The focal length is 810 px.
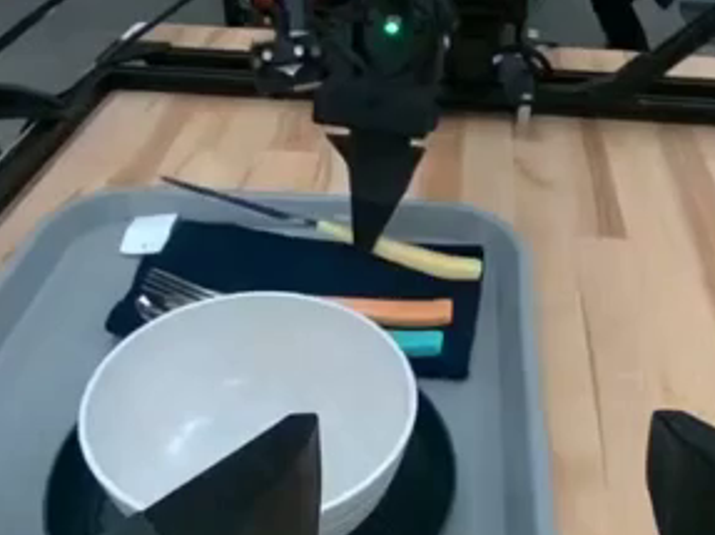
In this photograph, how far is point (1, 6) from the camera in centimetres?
335.2

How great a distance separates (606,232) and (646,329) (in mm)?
121

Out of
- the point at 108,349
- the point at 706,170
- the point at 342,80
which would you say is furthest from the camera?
the point at 706,170

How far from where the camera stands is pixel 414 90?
428mm

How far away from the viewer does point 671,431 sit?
0.095 m

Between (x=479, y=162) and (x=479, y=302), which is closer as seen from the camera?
(x=479, y=302)

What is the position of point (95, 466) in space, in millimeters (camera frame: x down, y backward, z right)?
(83, -338, -107)

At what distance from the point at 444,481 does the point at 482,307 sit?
0.565 ft

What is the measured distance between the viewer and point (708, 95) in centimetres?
80.9

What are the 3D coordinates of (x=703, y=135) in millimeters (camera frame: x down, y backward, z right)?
(-129, -770, 338)

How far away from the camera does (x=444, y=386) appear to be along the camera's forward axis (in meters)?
0.489

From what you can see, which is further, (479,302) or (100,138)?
(100,138)

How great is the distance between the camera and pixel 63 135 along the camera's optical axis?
74.1cm

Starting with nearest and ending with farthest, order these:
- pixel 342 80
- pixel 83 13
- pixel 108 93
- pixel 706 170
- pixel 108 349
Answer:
1. pixel 342 80
2. pixel 108 349
3. pixel 706 170
4. pixel 108 93
5. pixel 83 13

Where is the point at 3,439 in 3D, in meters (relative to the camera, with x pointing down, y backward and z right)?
(0.095, -0.456, -0.195)

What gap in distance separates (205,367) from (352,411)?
7.9 cm

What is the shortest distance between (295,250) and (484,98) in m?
0.309

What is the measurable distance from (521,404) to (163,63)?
22.79 inches

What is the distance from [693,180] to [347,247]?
1.076 feet

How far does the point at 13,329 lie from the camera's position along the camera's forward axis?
20.87 inches

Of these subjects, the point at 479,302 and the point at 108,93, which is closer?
the point at 479,302

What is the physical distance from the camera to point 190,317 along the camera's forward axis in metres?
0.416

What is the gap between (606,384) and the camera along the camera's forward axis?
49.1 cm
